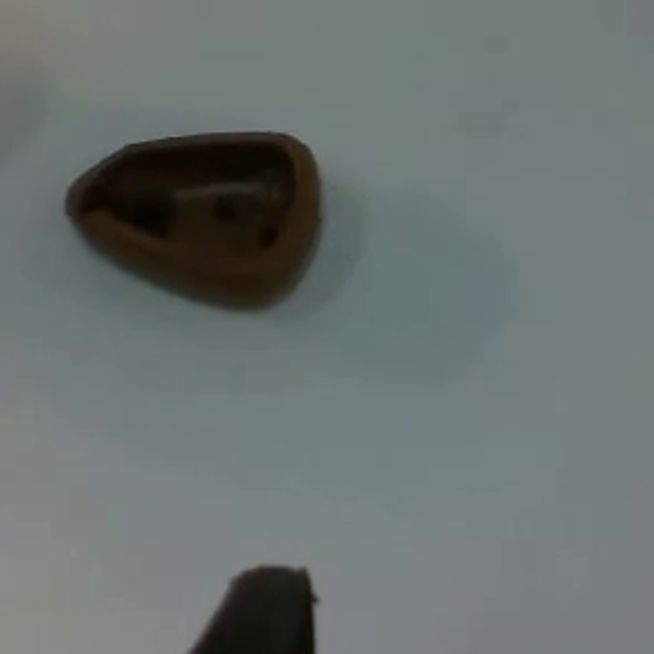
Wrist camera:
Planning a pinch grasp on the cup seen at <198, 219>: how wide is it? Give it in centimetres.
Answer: 9.1cm
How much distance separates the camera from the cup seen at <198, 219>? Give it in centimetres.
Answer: 52.1cm
